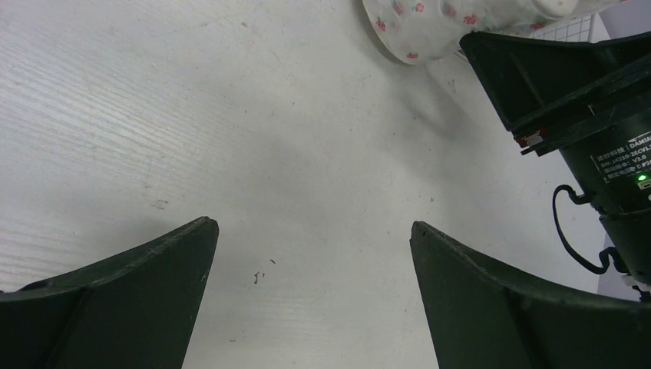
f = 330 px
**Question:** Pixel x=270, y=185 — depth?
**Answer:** 24.0 cm

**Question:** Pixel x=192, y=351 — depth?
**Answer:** 21.2 cm

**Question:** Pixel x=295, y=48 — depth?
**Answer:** 24.7 cm

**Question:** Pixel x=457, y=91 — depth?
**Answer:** 36.5 cm

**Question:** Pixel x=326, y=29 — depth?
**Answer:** 26.3 cm

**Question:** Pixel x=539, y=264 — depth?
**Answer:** 49.9 cm

